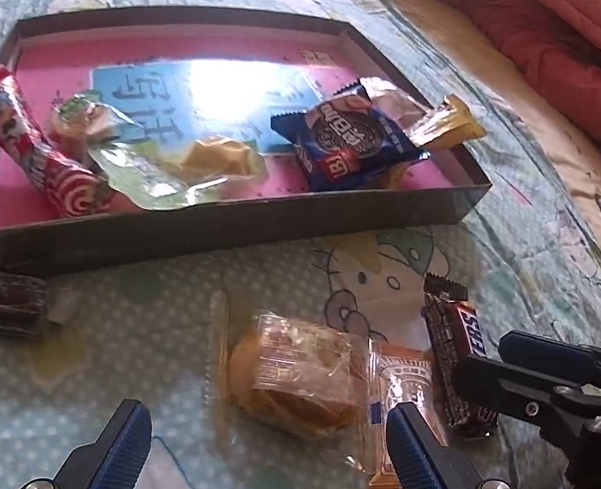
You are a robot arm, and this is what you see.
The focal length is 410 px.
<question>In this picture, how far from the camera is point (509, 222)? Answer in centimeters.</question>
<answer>approximately 29.6 cm</answer>
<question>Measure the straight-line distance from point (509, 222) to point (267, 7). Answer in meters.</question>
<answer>approximately 0.333 m</answer>
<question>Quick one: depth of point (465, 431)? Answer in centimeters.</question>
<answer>approximately 17.1 cm</answer>
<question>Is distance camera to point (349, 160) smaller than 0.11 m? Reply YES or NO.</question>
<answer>NO</answer>
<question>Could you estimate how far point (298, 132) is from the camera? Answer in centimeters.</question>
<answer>approximately 24.4 cm</answer>
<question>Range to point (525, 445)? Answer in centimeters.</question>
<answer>approximately 18.8 cm</answer>
